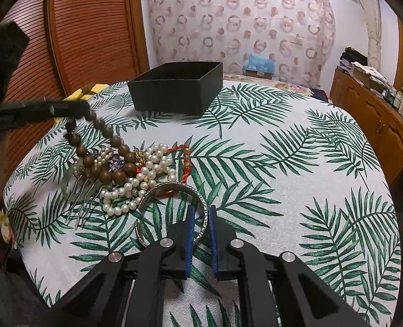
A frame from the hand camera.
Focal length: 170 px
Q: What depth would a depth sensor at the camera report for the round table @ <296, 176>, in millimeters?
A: 149 millimetres
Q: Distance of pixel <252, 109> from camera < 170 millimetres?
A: No
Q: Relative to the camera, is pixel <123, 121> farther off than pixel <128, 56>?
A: No
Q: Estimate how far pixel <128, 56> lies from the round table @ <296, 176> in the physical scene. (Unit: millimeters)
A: 1440 millimetres
